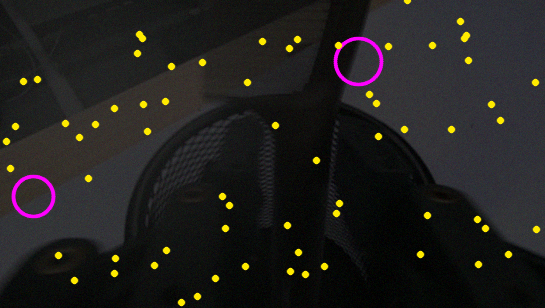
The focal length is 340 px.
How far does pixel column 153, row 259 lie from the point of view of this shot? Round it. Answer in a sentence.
Pixel column 153, row 259 sits about 2 in away.

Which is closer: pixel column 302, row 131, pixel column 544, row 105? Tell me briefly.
Pixel column 302, row 131, I think.

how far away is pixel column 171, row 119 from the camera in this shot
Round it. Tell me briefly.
Roughly 12 in.

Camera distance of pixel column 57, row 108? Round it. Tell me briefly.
Maybe 50 in.

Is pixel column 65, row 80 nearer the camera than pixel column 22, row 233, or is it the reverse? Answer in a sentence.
That would be pixel column 22, row 233.

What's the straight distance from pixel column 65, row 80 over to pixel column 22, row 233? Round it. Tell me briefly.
Around 54 in.

